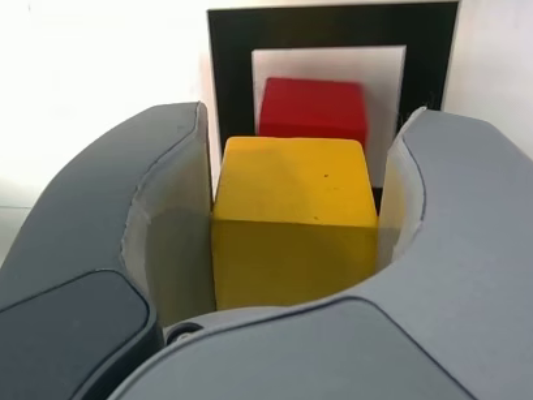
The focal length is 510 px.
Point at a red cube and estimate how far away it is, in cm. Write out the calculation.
Pixel: (314, 108)
Edges: (262, 104), (365, 115)
Apparent span = √((365 - 262)² + (115 - 104)²) = 104 px
Actual span ≈ 4.0 cm
Depth = focal length · actual span / apparent span = 510 · 4.0 / 104 = 19.6 cm
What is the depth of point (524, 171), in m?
0.081
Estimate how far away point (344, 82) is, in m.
0.215
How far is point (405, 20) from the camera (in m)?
0.197
